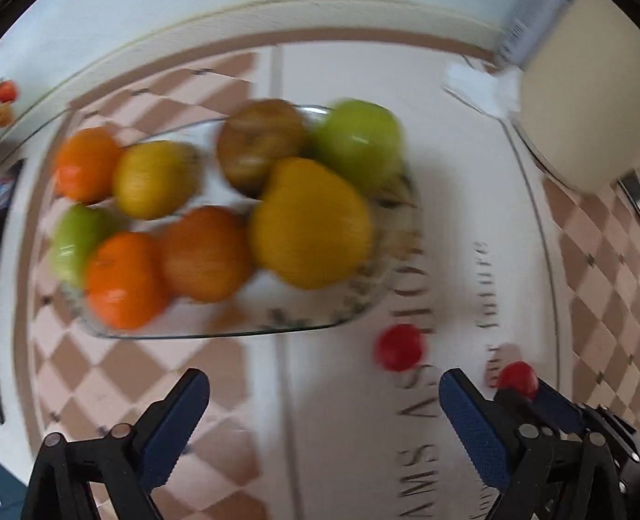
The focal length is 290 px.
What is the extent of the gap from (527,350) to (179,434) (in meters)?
0.233

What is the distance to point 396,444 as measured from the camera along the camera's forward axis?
6.16 inches

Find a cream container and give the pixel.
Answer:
[599,113]

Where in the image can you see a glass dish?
[356,310]

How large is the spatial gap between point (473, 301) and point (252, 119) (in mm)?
187

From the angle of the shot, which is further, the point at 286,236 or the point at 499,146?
the point at 499,146

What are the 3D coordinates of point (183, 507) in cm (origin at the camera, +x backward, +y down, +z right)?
(-14.0, 19.3, -11.2)

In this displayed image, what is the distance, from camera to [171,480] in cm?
14.7

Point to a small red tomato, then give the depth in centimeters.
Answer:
[400, 347], 15.3 centimeters

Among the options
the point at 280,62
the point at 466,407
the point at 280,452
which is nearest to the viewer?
the point at 466,407

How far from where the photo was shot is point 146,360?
0.172m

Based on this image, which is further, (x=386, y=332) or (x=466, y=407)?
(x=386, y=332)

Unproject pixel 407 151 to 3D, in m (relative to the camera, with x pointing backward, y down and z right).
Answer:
(-0.212, -0.089, 0.070)

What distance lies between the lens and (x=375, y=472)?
0.151 meters

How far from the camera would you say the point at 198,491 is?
14.5 cm

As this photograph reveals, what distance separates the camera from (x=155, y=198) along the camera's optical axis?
0.158 meters

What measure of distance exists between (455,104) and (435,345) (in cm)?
22.9

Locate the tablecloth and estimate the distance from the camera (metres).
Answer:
(344, 460), 0.154 metres

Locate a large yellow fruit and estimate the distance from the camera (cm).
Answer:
(312, 224), 12.6 cm

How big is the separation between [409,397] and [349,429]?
0.045 metres

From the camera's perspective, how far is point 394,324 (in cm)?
17.8

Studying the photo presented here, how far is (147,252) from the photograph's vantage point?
0.467 feet
